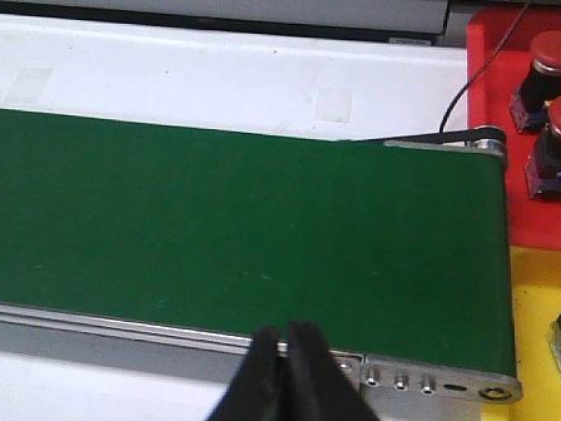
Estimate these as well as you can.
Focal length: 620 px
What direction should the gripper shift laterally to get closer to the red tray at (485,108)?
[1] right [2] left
[1]
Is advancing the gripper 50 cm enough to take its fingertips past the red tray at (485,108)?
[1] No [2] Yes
[2]
